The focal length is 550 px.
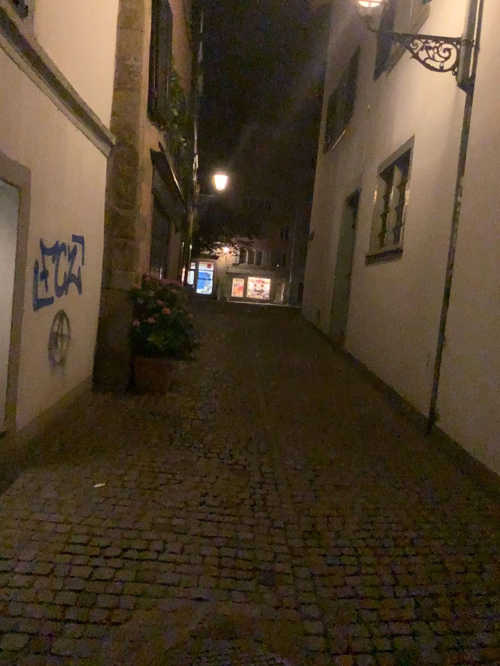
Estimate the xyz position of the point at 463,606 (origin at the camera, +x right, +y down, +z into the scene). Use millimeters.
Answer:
(1048, 1371, 2707)

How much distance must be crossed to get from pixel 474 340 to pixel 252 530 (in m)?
2.49

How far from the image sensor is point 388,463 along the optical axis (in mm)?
4516

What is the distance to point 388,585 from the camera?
2863 mm

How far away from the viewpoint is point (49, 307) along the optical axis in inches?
173

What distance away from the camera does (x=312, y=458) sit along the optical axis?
181 inches

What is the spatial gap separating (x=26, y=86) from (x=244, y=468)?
3074mm

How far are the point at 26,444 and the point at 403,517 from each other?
2.73 m

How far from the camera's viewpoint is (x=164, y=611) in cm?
251

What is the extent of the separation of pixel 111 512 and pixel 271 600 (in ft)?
3.81

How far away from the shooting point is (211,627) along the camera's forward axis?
2455 millimetres

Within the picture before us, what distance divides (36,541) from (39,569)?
26 centimetres

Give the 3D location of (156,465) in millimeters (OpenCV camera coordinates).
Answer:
(-696, 1051, 4156)

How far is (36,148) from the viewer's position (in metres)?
3.78

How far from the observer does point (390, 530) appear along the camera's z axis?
344 centimetres

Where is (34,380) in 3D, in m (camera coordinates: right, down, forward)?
(-1.61, 0.41, 4.15)

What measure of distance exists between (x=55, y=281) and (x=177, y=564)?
256cm

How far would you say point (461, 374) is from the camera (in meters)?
4.78
